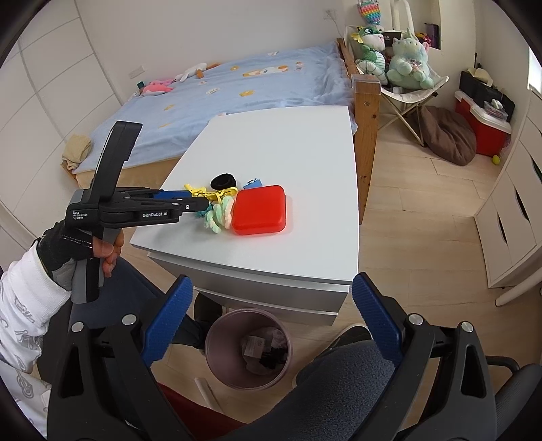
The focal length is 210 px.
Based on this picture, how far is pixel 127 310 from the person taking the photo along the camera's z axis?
262 millimetres

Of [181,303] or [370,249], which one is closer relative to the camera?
[181,303]

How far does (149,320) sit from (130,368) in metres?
0.027

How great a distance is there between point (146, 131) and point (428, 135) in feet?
4.835

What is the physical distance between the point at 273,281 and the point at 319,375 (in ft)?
0.430

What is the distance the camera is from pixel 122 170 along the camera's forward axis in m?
0.794

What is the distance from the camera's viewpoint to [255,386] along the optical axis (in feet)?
1.185

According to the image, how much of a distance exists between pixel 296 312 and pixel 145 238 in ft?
1.088

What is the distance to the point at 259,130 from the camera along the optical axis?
0.398 m

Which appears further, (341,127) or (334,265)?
(341,127)

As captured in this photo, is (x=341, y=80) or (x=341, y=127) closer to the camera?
(x=341, y=127)

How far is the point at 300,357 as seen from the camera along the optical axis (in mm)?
537

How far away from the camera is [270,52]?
3.835 ft

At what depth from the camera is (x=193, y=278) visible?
367 millimetres

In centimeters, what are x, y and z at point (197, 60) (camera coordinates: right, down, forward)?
(-61.9, -134.1, 129.6)

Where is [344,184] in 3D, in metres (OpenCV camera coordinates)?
(0.099, -0.047, 0.267)

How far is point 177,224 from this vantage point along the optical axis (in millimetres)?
294
